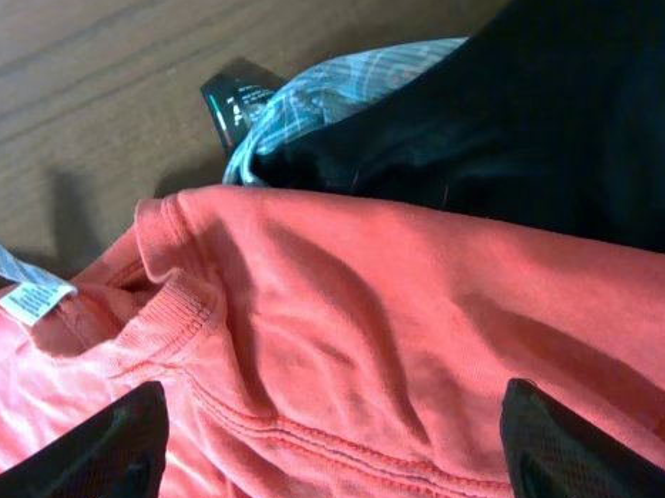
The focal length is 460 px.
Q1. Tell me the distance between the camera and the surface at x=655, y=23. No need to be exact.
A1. About 5 in.

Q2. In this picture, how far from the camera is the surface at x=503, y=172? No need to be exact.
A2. About 6 in.

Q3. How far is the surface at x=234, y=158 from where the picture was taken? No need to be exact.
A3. About 7 in.

